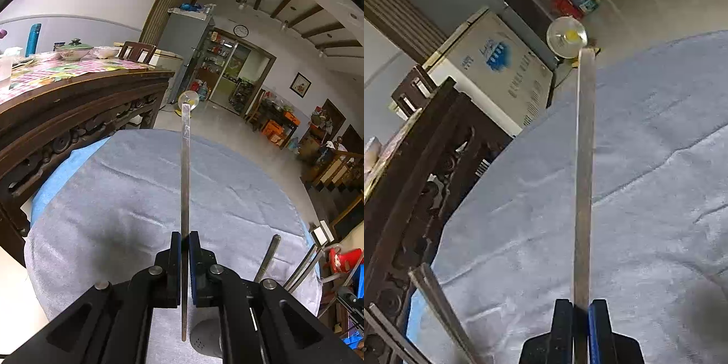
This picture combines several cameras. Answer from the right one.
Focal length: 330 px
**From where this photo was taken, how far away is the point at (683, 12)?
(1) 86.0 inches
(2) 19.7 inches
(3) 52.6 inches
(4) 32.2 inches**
1

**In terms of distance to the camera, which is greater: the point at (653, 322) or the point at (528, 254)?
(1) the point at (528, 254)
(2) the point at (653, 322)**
1

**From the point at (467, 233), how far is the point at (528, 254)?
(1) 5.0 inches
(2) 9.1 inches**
2

